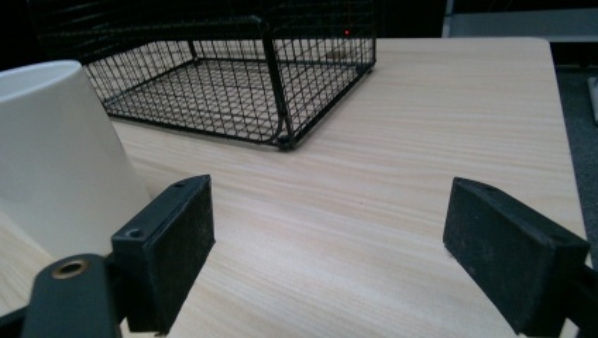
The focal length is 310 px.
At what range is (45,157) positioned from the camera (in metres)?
0.144

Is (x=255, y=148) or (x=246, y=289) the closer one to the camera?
(x=246, y=289)

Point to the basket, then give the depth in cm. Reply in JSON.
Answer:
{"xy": [233, 78], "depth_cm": 41.6}

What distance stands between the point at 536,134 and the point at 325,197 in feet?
0.541

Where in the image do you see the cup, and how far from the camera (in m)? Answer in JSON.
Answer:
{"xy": [59, 154], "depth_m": 0.148}

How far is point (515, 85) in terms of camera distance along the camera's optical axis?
0.288m

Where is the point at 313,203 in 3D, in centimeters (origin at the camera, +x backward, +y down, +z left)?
(-20.0, 2.2, -1.0)

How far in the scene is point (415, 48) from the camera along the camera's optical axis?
41.2cm

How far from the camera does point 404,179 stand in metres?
0.206

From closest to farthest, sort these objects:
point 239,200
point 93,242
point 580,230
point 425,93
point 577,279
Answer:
point 577,279 < point 580,230 < point 93,242 < point 239,200 < point 425,93

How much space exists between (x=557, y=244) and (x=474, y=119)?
0.221 metres

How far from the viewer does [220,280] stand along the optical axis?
0.163m

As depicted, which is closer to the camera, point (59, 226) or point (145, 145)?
point (59, 226)

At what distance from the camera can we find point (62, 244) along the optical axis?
0.171 meters

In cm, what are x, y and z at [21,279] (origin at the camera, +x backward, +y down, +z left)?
(-18.4, 6.6, 16.7)

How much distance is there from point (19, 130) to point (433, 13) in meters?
2.201

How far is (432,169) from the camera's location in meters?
0.210

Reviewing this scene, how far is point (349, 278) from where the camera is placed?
0.153m

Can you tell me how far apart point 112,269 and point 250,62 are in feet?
1.466
